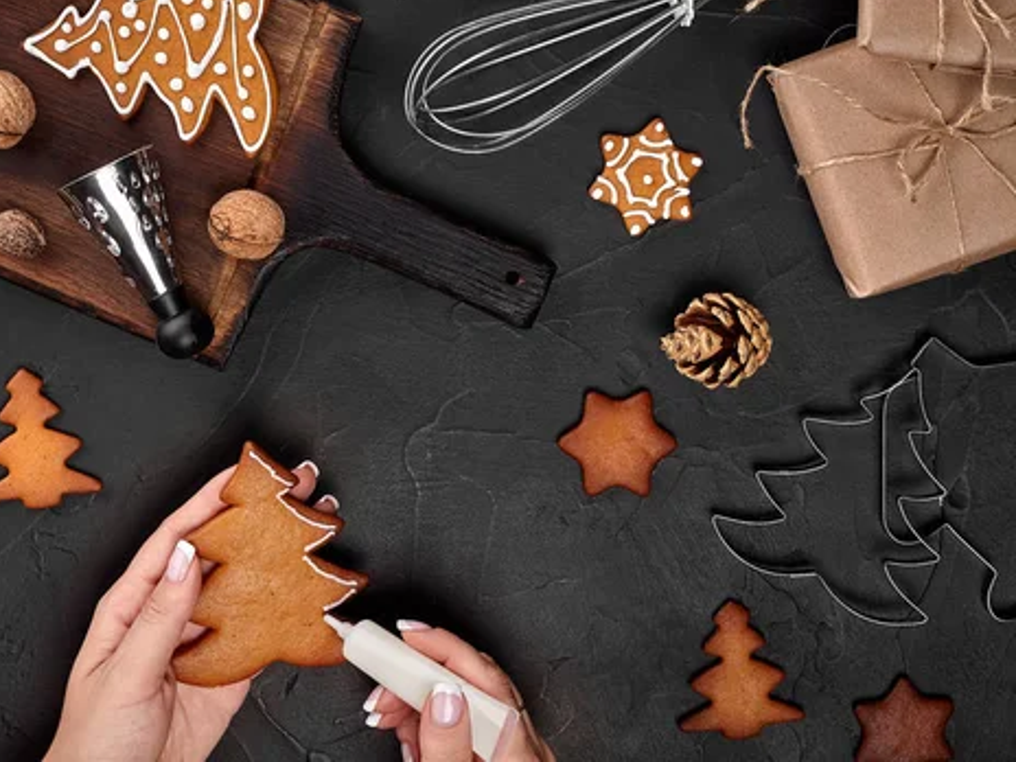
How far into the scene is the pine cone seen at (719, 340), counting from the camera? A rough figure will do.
741 millimeters
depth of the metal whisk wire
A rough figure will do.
771 millimeters
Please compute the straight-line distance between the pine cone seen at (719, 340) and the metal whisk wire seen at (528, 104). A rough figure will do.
147 millimeters
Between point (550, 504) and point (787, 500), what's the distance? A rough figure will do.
118 millimeters
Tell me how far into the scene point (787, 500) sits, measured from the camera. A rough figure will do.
785 millimeters
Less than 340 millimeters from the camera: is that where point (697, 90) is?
no
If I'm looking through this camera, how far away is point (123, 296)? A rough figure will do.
756 millimeters
